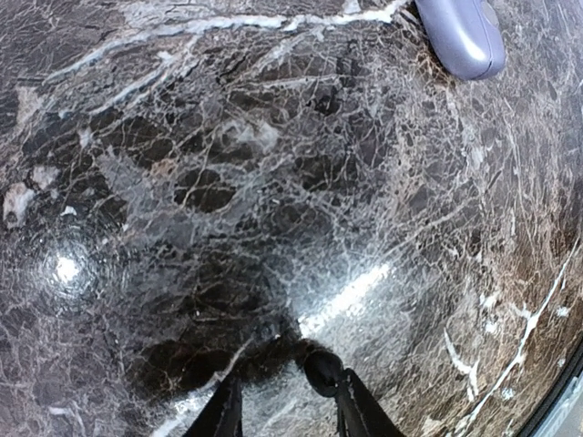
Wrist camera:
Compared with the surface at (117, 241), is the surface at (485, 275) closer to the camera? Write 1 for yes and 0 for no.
0
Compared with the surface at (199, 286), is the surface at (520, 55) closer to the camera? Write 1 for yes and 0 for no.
0
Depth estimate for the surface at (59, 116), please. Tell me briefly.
Approximately 3 inches.
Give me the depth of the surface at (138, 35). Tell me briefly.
About 4 inches from the camera.
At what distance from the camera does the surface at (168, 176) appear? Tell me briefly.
Maybe 4 inches.
